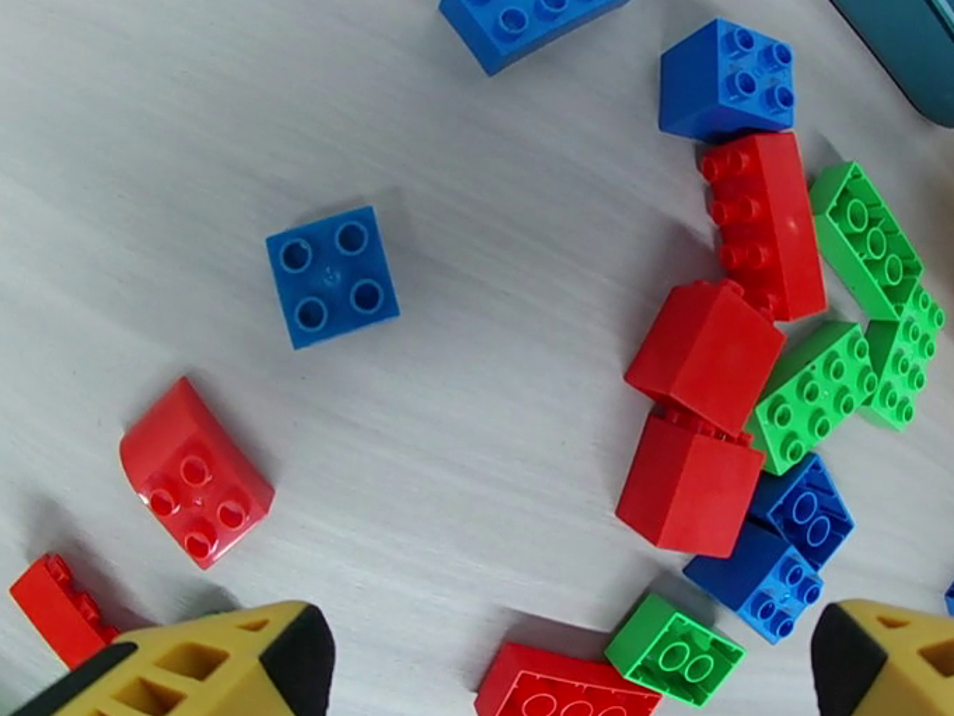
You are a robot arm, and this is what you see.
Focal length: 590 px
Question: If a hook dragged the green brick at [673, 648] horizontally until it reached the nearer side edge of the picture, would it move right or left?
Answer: Right.

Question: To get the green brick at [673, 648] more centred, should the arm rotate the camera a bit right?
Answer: Yes.

